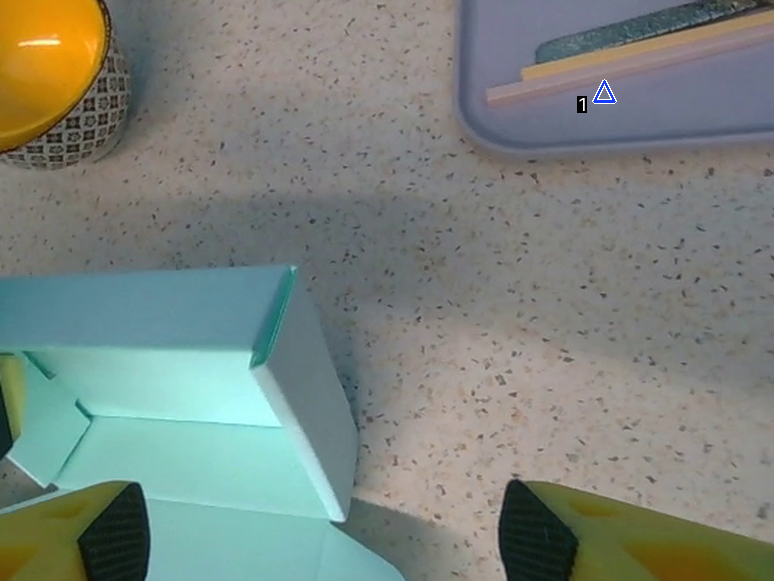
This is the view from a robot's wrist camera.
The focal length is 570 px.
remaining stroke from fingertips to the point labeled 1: 0.21m
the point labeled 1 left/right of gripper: Right
